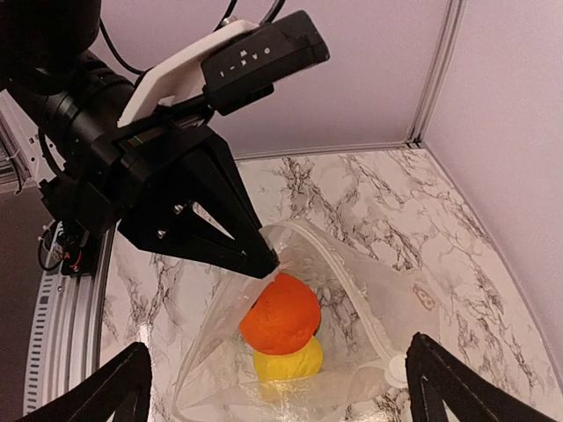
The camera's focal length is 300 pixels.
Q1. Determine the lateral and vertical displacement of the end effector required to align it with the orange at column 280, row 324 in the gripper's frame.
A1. 0.2 inches to the right, 4.1 inches down

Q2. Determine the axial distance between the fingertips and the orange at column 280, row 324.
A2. about 4.4 inches

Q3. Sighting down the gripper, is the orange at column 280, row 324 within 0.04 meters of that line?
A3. no

